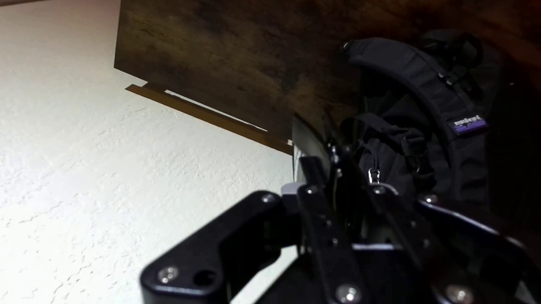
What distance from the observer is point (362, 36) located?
477mm

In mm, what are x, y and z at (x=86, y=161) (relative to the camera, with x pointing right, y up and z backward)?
(-239, -12, -400)

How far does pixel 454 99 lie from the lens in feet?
1.12

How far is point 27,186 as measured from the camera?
0.34 metres

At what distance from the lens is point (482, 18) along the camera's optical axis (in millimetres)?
445

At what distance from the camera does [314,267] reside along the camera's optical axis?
8.2 cm

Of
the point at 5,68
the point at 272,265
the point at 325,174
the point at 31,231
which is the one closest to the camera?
the point at 272,265

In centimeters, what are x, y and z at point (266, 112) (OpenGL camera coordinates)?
(-1.1, 7.2, -56.1)

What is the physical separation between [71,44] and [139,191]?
0.44m

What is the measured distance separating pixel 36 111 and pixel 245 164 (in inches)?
12.25

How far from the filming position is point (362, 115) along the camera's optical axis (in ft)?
1.31

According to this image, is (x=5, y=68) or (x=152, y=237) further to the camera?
(x=5, y=68)

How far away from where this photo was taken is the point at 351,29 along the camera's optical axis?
0.47m

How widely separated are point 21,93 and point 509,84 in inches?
26.29

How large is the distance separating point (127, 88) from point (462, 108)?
21.10 inches

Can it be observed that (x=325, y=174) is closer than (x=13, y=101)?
Yes

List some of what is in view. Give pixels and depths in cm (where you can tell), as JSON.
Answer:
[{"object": "wallet", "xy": [310, 141]}, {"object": "backpack", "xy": [388, 54], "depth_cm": 40.3}]

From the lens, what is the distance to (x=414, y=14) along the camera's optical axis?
0.45 metres
